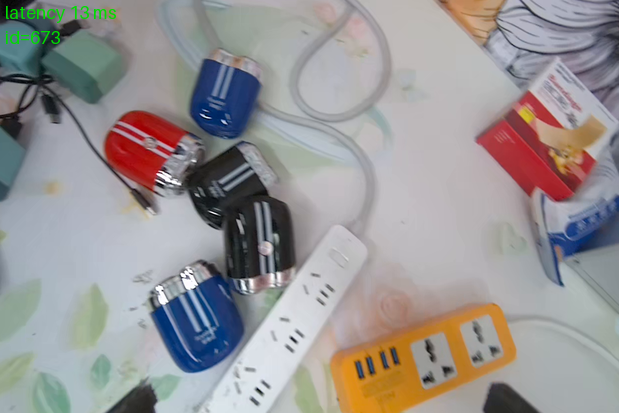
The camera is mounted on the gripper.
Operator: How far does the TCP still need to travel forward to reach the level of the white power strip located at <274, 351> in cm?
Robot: 11.8 centimetres
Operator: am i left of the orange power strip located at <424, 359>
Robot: Yep
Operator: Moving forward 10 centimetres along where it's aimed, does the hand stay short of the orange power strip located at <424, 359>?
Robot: Yep
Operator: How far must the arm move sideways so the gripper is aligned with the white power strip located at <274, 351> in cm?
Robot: Left: 3.6 centimetres
